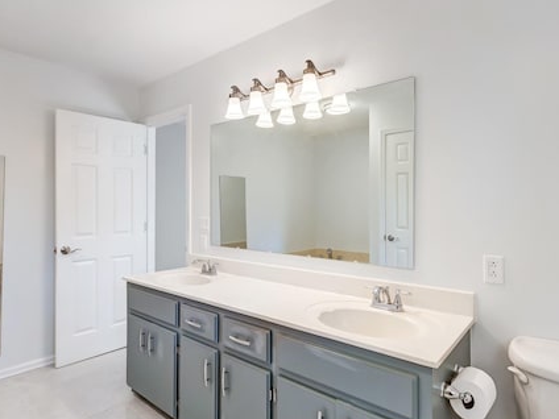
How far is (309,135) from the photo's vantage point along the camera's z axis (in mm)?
2105

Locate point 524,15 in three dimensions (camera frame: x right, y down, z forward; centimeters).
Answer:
(95, -76, 139)

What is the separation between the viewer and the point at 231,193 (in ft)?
8.41

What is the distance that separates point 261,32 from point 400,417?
221 cm

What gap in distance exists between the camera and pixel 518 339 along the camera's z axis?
4.51 ft

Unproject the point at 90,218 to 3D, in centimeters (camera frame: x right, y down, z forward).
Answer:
(-159, 7, 305)

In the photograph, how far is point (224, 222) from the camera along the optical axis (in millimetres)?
2620

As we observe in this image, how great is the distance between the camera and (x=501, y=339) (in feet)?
4.76

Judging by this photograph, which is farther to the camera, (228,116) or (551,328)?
(228,116)

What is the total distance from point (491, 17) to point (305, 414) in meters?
1.77

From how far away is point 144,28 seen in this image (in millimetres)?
2317

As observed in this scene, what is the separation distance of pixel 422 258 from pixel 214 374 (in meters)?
1.16

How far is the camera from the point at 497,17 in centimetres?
145

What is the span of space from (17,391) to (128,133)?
214 centimetres

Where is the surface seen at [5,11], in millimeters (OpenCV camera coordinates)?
(-1621, -1178, 2135)

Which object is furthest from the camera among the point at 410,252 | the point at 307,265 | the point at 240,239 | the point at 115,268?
the point at 115,268

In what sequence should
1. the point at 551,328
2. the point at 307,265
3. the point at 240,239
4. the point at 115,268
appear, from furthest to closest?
the point at 115,268 > the point at 240,239 > the point at 307,265 > the point at 551,328

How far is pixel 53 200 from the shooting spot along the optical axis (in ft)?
9.75

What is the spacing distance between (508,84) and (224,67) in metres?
1.83

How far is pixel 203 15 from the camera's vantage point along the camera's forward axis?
214cm

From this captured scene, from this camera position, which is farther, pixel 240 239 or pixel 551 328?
pixel 240 239

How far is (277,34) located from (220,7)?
0.39 metres

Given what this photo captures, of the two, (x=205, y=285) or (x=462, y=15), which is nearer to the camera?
(x=462, y=15)
